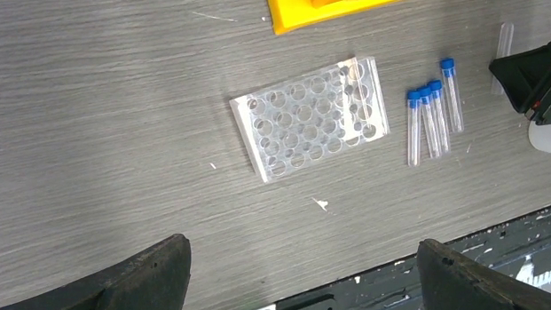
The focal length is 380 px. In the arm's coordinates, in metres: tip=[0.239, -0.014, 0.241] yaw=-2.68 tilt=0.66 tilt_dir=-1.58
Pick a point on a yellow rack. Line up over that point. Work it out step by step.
Yellow rack: pixel (307, 1)
Spot straight below the gripper: (225, 145)
Offset right in the picture ≈ 0.074 m
Offset up in the picture ≈ 0.123 m
Picture right, in the arm's axes = (cos(yaw), sin(yaw)) = (cos(-2.68), sin(-2.68)) = (-0.895, -0.445)
Picture up, in the arm's axes = (-sin(yaw), cos(yaw)) = (0.445, -0.895)
Move = offset right * picture right + offset up * picture up = 0.074 * (-0.895, -0.445) + 0.123 * (0.445, -0.895) = (-0.011, -0.143) m
Goal = tip + move = (0.239, -0.014) + (-0.011, -0.143) = (0.228, -0.157) m
Length of the move = sqrt((-0.011)^2 + (-0.143)^2) = 0.143 m
Lined up before moving (within 0.02 m)? 0.143 >= 0.02, so no
